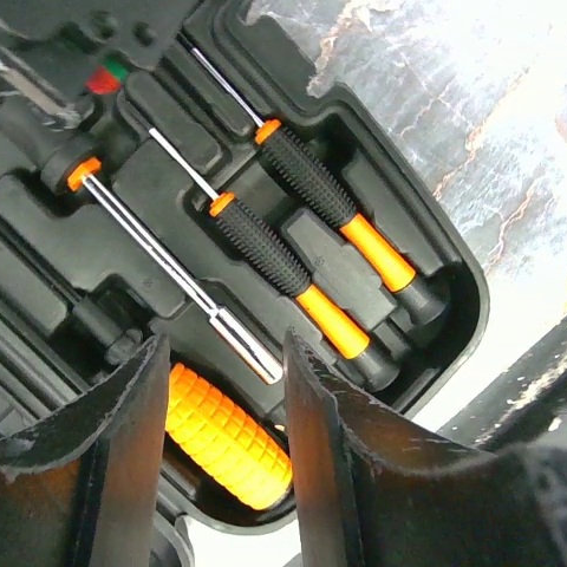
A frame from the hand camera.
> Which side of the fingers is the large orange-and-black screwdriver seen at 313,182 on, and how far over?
3 centimetres to the right
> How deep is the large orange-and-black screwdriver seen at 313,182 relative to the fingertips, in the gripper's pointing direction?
7 centimetres
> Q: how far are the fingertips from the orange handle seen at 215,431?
5 centimetres
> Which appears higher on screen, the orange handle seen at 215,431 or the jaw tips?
the jaw tips
